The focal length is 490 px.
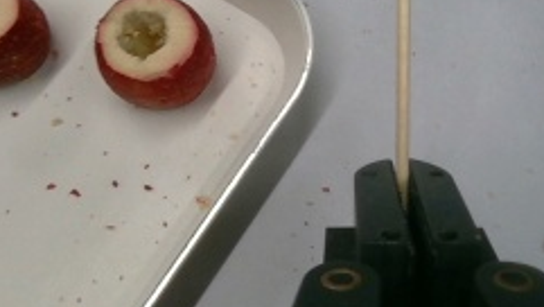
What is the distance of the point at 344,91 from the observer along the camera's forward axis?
0.149 m

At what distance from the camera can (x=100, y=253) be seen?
0.456 ft

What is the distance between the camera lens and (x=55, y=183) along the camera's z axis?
14.6cm

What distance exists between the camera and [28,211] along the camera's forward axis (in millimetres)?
145

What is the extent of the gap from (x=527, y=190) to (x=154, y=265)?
0.351 ft

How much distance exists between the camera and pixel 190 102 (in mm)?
149

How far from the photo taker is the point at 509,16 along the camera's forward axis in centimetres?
15.0

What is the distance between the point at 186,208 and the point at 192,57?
0.134 feet

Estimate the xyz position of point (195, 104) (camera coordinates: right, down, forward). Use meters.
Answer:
(-0.022, -0.014, 0.149)

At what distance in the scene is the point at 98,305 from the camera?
13.5 cm

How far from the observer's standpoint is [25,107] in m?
0.154

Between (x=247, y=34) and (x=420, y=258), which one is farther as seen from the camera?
(x=247, y=34)

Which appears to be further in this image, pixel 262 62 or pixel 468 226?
pixel 262 62

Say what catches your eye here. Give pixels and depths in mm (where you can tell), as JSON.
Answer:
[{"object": "thin wooden skewer", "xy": [402, 39]}, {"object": "white tray", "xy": [177, 183], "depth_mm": 143}]

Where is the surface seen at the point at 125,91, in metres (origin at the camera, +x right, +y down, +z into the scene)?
(-0.037, -0.016, 0.135)

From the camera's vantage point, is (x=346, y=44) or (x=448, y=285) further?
(x=346, y=44)

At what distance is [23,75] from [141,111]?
34mm

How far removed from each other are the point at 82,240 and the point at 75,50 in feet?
0.188
